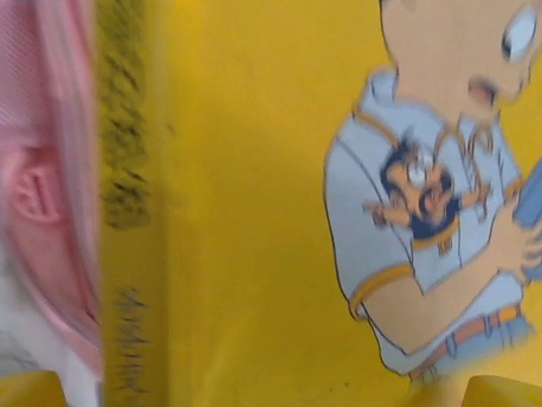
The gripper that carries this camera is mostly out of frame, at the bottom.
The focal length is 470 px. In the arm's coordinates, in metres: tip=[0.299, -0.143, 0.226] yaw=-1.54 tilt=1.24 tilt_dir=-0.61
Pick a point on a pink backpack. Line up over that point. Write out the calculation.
Pink backpack: at (12, 31)
Where the gripper would land: (263, 397)
Error right in the image ≈ 0.009 m (as if seen from straight overhead; perspective puts the point's pixel left of the landing spot)
Error up in the image ≈ 0.190 m
Image right, in the arm's axes = (cos(yaw), sin(yaw)) = (cos(-1.54), sin(-1.54)) = (0.031, -1.000)
Image up, in the arm's axes = (-sin(yaw), cos(yaw)) = (1.000, 0.031)
Move = error right × image right + error up × image up = 0.009 × (0.031, -1.000) + 0.190 × (1.000, 0.031) = (0.190, -0.003) m
New position = tip + move = (0.299, -0.143) + (0.190, -0.003) = (0.489, -0.146) m
Length of the move = √(0.190² + (-0.003)²) = 0.190 m
Lined up to begin with (within 0.02 m)? 0.190 ≥ 0.02, so no
